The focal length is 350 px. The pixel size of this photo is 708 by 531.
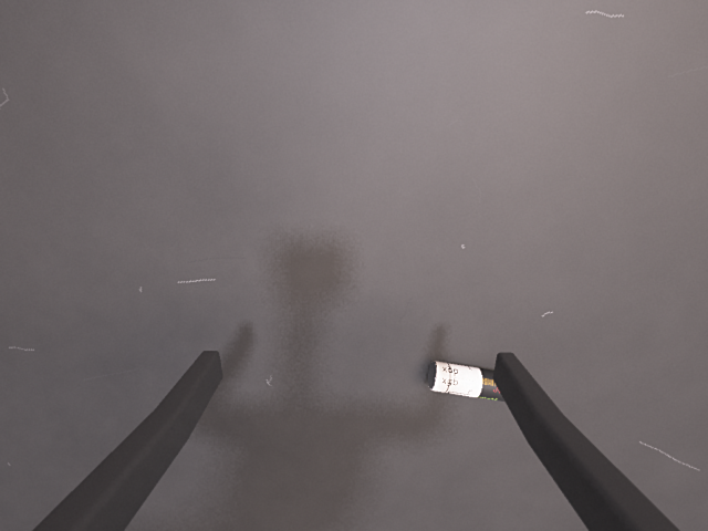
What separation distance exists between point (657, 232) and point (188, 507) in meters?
0.305

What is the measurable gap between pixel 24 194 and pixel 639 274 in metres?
0.277

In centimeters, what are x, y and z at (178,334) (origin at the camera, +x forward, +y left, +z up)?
(17.8, 9.0, -3.5)

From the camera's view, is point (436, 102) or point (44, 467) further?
point (44, 467)

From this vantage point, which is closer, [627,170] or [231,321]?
[627,170]

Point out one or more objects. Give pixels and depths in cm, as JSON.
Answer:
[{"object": "battery", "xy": [462, 381], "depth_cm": 16.7}]

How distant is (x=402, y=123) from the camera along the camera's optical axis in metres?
0.138

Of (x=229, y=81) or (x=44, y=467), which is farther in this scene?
(x=44, y=467)

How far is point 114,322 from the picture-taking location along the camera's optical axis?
0.578 ft

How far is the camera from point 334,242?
0.157 m

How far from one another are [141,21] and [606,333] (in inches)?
9.44

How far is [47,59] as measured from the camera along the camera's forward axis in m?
0.133

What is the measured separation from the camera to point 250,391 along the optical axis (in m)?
0.190

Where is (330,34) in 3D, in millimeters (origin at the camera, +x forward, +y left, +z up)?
(127, 9, 84)

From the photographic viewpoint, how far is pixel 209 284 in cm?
16.7

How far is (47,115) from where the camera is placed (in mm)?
141

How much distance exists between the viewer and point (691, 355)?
0.173 meters

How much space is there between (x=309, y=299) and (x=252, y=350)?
4.3cm
